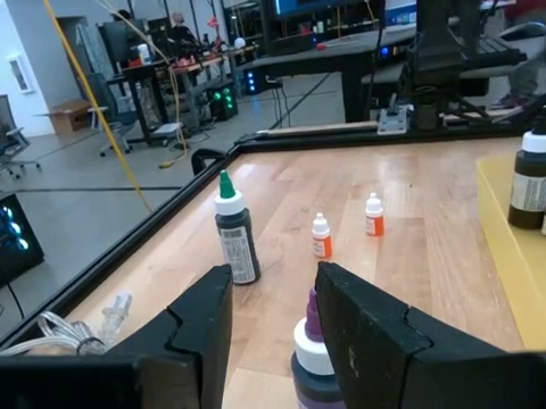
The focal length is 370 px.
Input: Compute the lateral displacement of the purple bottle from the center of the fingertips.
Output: right: 35 mm
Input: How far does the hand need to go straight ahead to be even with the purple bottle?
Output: 73 mm
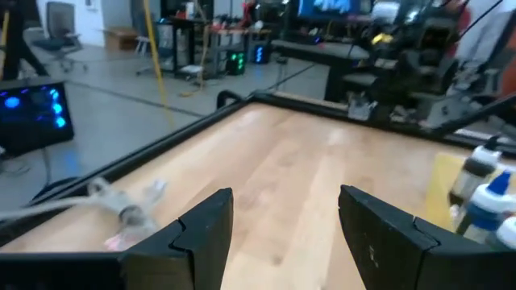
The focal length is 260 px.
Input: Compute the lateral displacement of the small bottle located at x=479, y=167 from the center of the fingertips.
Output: right: 303 mm
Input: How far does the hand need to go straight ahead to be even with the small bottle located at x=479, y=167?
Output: 242 mm
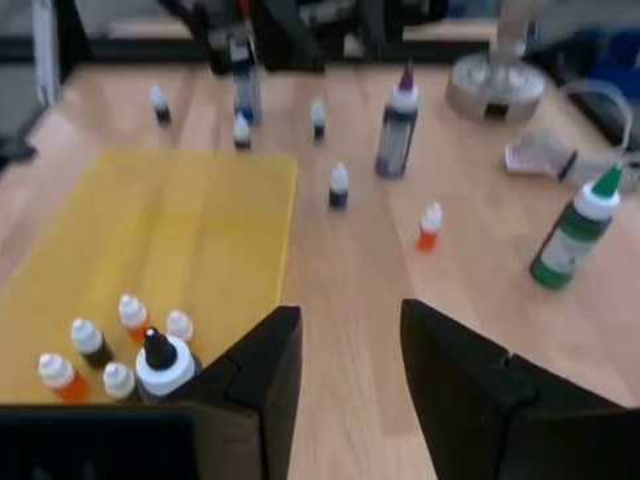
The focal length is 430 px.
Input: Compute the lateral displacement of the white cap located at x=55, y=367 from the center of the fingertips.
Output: left: 172 mm
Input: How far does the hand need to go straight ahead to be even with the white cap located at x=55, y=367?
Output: 128 mm
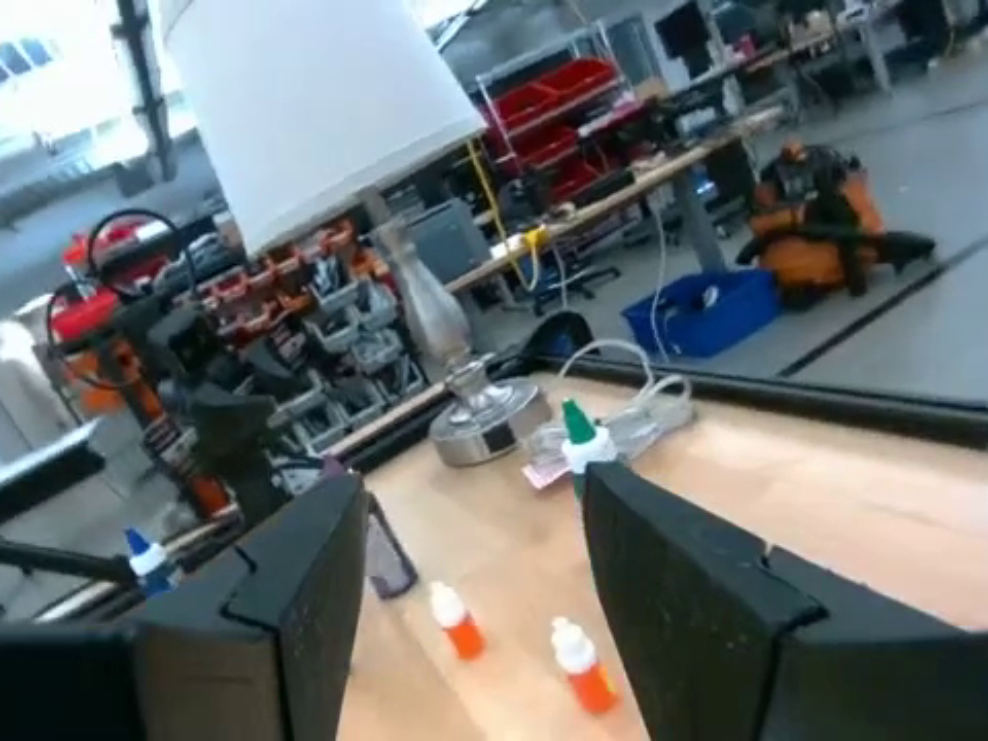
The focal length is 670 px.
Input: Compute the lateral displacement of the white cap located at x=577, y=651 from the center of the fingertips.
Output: right: 66 mm
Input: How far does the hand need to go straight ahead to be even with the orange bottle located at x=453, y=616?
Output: 217 mm
